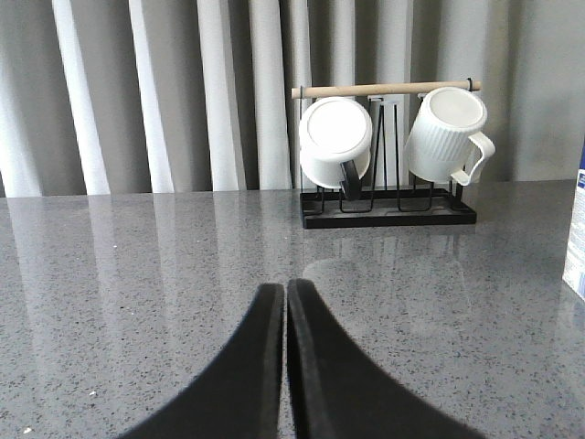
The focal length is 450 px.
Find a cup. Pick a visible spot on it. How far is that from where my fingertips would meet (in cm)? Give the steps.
Where the fingertips would meet: pixel (290, 329), depth ≈ 11.6 cm
Cup: pixel (452, 116), depth ≈ 53.2 cm
Ahead = object depth − fingertip depth = 53.2 − 11.6 = 41.6 cm
Right of the fingertips ≈ 18.8 cm
Down from the fingertips ≈ -13.2 cm
Distance = √(ahead² + right² + down²) = √(41.6² + 18.8² + (-13.2)²) = 47.5 cm
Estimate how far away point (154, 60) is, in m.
0.72
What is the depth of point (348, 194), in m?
0.53
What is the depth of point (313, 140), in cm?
52.4
